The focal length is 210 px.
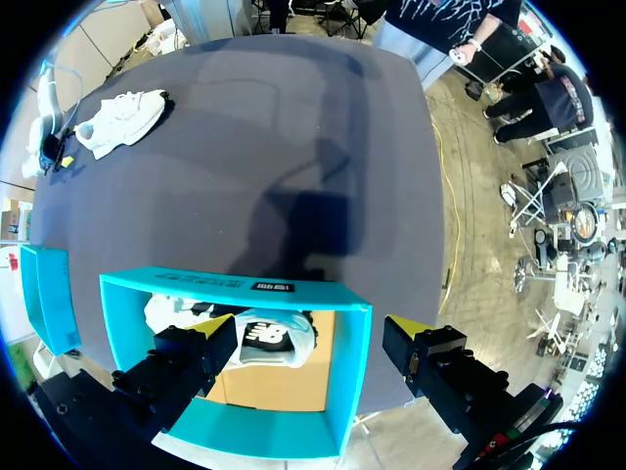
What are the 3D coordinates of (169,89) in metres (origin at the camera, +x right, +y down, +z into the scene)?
(-0.359, -0.379, 0.324)

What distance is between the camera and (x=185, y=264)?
322 millimetres

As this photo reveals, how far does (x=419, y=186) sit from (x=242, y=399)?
0.573 m

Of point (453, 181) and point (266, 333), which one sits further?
point (453, 181)

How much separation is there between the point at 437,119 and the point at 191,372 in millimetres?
1944

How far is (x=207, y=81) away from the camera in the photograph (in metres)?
0.336

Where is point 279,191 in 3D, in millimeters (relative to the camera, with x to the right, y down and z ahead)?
(-55, -82, 346)

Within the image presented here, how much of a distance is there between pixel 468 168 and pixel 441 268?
5.027 feet

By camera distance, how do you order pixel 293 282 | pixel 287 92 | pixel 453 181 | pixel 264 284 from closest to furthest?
pixel 264 284, pixel 293 282, pixel 287 92, pixel 453 181

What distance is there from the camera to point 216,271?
32.8 centimetres

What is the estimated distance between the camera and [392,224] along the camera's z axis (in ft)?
1.203

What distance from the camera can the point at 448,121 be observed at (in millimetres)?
1293

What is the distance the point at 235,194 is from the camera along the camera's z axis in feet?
1.107

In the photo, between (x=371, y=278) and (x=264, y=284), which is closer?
(x=264, y=284)

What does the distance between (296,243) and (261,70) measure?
410mm

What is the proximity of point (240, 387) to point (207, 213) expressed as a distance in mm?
341

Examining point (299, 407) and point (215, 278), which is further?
point (299, 407)

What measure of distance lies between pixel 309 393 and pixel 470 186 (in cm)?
179.1

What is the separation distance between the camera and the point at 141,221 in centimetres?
31.3

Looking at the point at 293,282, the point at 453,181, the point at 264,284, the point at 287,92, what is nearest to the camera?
the point at 264,284

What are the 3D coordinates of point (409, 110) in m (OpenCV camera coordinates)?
(0.235, -0.310, 0.386)

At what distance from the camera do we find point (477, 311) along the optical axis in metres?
1.270

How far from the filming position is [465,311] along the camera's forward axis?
4.095ft
